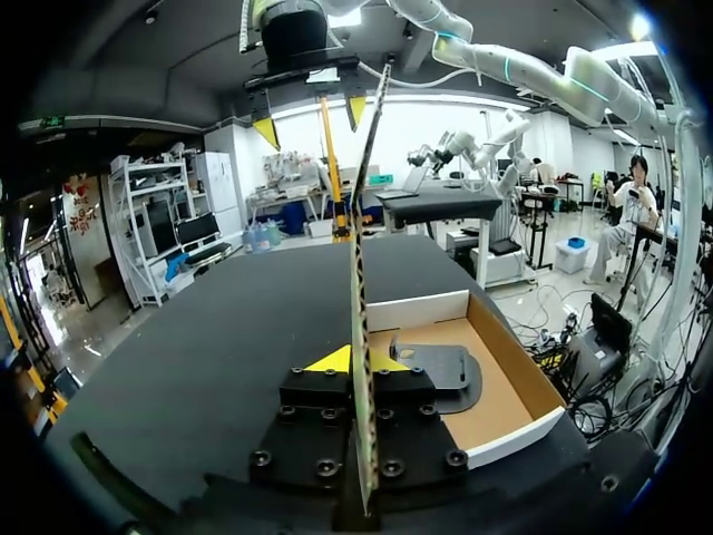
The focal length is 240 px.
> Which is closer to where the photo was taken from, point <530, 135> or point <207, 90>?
point <207, 90>
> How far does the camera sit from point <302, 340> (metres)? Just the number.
0.28
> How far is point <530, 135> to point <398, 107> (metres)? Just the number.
3.44
